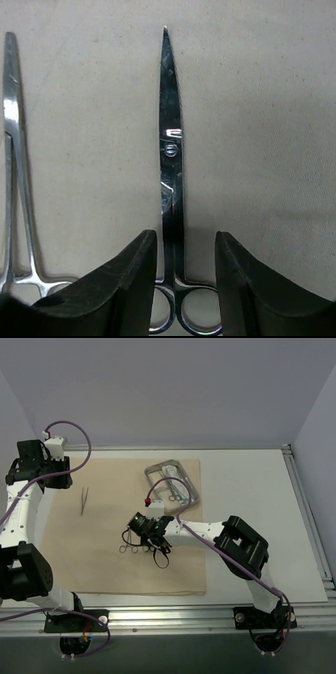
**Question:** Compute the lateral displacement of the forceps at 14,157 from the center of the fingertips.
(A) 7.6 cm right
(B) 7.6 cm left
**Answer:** (B) 7.6 cm left

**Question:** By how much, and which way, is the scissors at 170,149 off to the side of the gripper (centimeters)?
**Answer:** 0.4 cm left.

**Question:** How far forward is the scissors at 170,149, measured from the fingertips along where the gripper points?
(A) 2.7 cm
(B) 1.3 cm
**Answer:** (A) 2.7 cm

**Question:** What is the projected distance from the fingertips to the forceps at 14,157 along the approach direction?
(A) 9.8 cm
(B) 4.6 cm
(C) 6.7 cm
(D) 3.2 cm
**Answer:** (D) 3.2 cm

